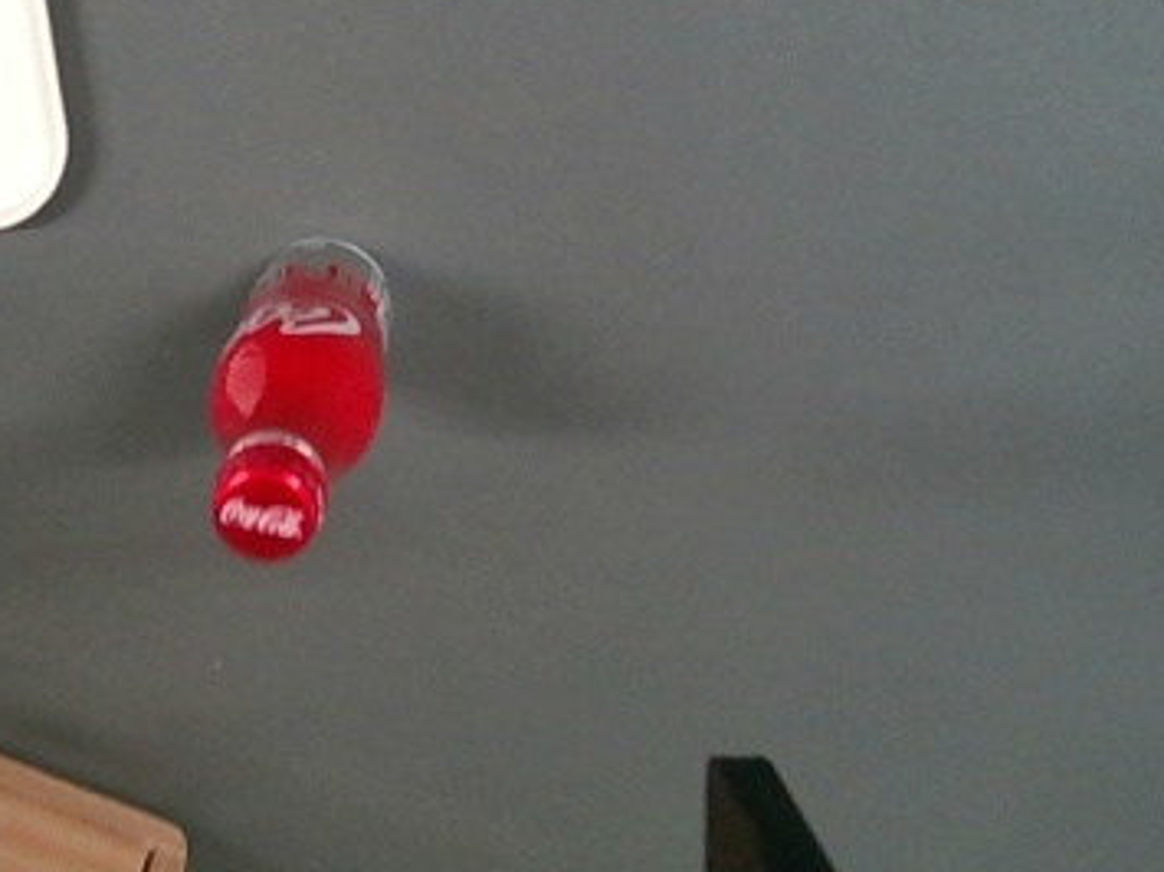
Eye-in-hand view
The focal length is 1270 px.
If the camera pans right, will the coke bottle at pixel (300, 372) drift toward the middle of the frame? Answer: no
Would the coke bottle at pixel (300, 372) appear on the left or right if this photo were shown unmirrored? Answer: left
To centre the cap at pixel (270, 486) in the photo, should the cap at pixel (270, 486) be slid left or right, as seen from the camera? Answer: right
